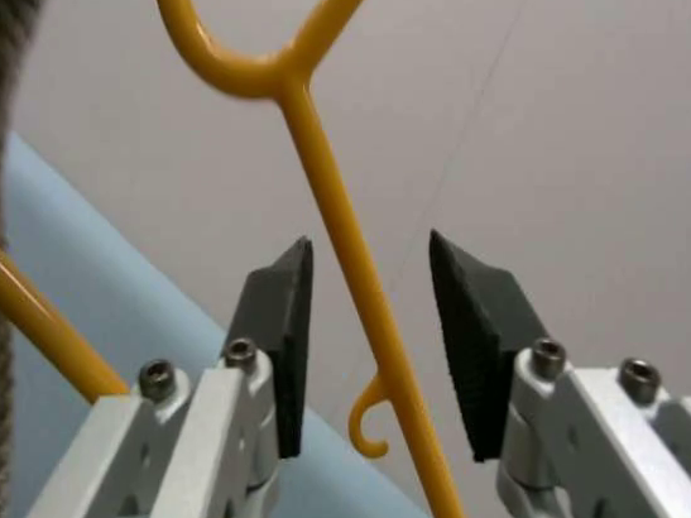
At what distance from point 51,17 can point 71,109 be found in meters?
0.159

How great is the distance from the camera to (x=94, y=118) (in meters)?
0.776

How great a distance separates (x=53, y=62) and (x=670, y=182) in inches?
43.28

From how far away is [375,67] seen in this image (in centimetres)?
70.8

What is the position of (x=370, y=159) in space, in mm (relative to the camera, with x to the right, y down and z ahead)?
(42, -124, 690)

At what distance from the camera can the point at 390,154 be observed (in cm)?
68.6

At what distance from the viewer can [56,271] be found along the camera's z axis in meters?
0.596

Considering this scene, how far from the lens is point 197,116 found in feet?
2.458

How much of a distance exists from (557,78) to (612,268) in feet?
0.774

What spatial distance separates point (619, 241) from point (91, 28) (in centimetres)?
98.3

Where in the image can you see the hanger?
(342, 248)

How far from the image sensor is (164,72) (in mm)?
767

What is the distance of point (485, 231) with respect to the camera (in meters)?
0.647

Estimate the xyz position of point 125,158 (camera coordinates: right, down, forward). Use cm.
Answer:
(-41.1, -14.1, 75.8)

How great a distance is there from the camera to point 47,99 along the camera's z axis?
0.794 meters
